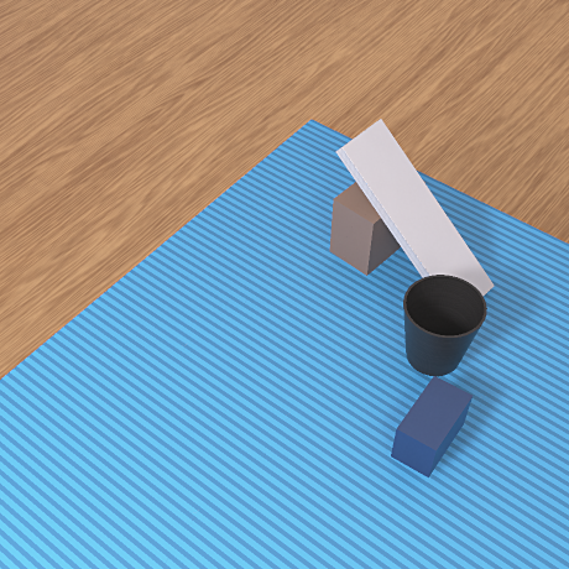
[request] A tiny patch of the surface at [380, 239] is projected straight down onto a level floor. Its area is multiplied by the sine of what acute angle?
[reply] 0°
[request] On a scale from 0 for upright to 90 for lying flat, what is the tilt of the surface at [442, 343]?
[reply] 7°
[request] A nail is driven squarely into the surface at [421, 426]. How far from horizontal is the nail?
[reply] 90°
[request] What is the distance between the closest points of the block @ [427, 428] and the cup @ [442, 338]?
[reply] 0.032 metres
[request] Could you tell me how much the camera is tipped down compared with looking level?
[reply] 49°
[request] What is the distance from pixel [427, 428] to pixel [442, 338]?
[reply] 0.102 metres
